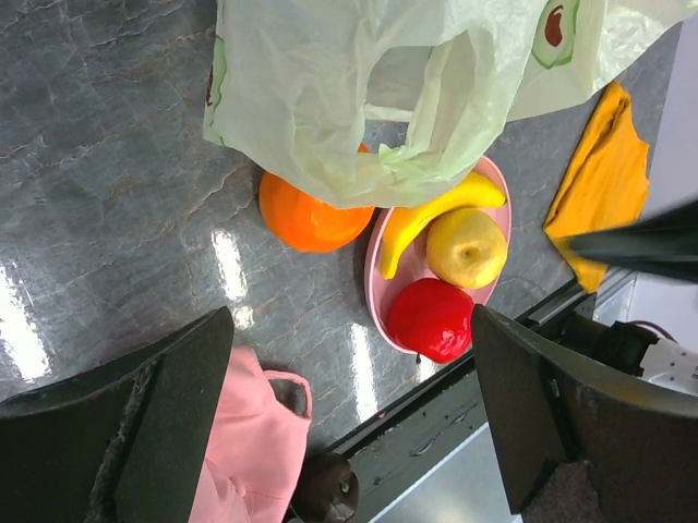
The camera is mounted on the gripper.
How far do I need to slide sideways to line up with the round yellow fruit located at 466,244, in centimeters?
That's 9.5 cm right.
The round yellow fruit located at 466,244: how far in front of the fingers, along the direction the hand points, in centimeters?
Approx. 15.9 cm.
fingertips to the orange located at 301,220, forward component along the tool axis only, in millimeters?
Close to 112 mm.
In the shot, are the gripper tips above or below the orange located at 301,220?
The gripper tips appear below the orange located at 301,220 in the shot.
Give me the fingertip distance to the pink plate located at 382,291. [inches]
Roughly 9.3 in.
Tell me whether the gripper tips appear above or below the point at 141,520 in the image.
In the image, the gripper tips are above the point at 141,520.
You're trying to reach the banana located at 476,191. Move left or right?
I'd say right.
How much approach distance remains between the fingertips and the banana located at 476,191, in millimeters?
About 210 mm along the axis.
